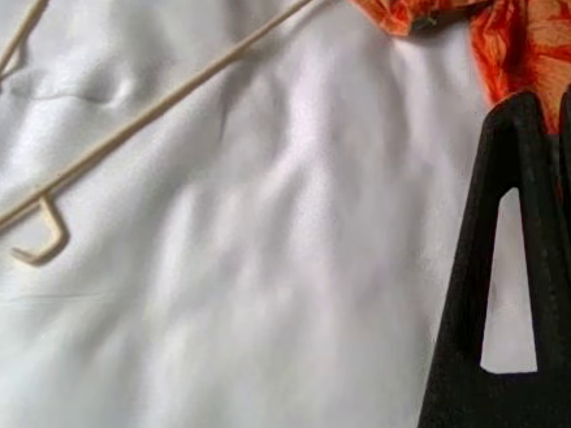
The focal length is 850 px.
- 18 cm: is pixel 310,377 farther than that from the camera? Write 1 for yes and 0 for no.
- 1
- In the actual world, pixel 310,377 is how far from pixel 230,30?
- 19.0 cm
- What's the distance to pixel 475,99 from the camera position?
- 44.9 cm
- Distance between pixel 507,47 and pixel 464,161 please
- 7.8 cm
